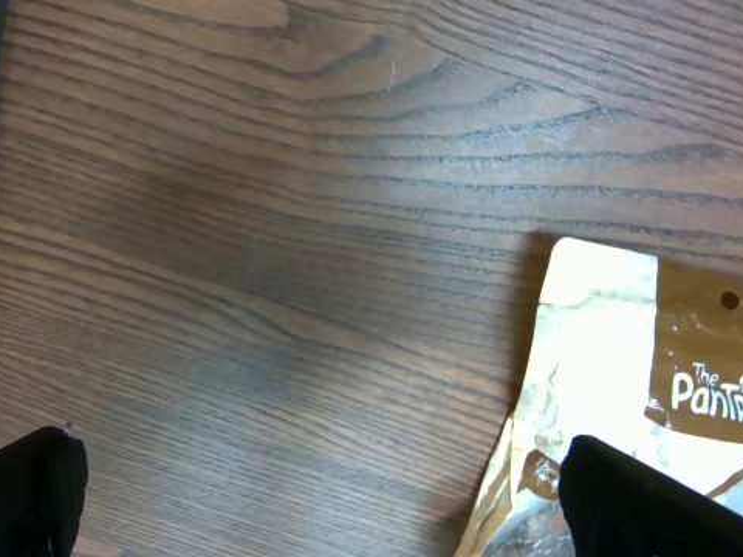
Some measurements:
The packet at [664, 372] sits 6.5 inches from the gripper's fingertips.
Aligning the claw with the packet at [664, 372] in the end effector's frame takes 5.2 inches right and 1.7 inches down.
